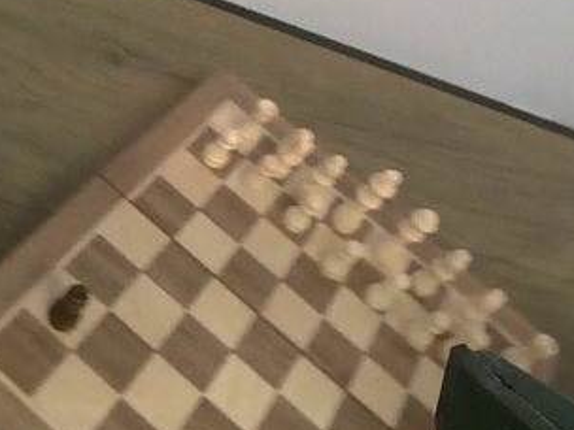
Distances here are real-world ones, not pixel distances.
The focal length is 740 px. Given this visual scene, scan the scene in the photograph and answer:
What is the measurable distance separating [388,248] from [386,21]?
0.262 m

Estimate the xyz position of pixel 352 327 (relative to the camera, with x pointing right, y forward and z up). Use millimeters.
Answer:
(35, 440, -63)

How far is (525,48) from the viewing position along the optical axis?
695 mm

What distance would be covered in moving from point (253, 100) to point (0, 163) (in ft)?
0.579

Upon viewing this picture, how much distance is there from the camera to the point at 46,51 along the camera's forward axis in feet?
1.509

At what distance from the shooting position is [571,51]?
702mm

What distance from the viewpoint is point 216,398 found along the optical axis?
0.371m

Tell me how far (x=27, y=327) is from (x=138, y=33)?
10.09 inches

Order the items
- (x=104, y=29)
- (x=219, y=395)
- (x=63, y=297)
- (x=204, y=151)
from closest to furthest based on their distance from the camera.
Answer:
(x=63, y=297), (x=219, y=395), (x=204, y=151), (x=104, y=29)

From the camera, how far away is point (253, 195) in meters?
0.455

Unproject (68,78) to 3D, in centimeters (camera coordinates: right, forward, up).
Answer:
(-14.0, 45.8, 8.8)

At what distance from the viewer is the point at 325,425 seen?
0.397 m

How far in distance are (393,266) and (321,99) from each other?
0.535 ft

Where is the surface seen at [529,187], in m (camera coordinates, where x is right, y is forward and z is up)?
(0.202, 0.660, 0.025)

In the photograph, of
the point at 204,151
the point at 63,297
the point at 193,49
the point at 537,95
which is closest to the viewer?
the point at 63,297

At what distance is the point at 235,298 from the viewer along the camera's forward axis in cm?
40.7

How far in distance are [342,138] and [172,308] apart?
0.773 feet

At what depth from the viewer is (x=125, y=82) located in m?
0.484

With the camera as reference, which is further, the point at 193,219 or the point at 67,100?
the point at 67,100

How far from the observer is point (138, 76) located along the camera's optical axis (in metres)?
0.492

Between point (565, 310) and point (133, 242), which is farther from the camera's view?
point (565, 310)

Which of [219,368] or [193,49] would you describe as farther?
[193,49]

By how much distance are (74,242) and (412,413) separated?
8.12 inches
